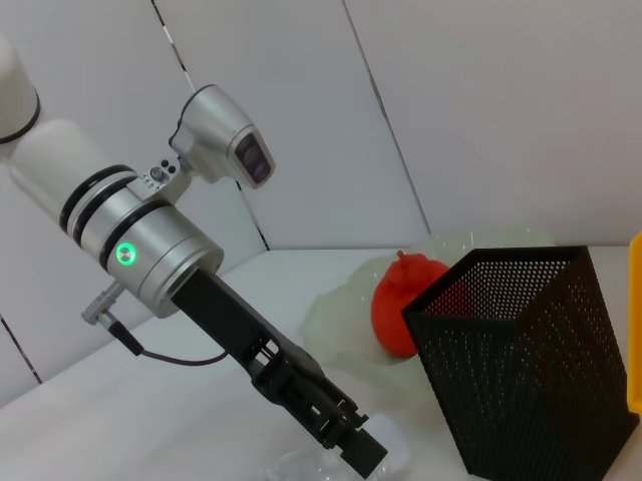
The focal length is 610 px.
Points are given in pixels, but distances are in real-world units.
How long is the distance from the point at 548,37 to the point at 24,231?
720mm

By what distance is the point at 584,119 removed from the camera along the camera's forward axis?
51.4 centimetres

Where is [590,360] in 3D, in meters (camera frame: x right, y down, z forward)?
(0.134, 0.060, 0.312)

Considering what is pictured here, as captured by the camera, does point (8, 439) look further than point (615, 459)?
Yes

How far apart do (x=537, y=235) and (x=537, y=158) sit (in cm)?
7.7

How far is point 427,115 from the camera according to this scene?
639mm

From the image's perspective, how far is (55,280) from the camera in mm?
884

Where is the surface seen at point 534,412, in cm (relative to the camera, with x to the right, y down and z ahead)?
(9.9, 8.2, 29.5)

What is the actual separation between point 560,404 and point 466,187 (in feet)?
1.240

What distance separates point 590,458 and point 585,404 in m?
0.028

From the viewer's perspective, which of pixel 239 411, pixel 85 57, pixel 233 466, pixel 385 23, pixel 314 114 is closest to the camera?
pixel 233 466

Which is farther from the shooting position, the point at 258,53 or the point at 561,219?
the point at 258,53

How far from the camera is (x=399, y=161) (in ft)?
2.318

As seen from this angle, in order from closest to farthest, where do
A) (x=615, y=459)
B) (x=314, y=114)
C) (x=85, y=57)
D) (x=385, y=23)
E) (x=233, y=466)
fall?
1. (x=615, y=459)
2. (x=233, y=466)
3. (x=385, y=23)
4. (x=314, y=114)
5. (x=85, y=57)

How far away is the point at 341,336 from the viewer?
1.733 ft

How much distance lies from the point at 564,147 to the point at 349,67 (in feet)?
0.865

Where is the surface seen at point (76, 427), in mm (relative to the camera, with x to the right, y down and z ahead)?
(-270, 200, 660)

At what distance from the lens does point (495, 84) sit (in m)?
0.561

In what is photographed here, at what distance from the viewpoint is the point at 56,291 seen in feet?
2.906

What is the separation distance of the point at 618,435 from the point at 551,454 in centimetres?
5.0

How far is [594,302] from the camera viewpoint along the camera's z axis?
1.029 feet

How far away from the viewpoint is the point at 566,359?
30.0 cm

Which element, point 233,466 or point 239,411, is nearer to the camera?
point 233,466
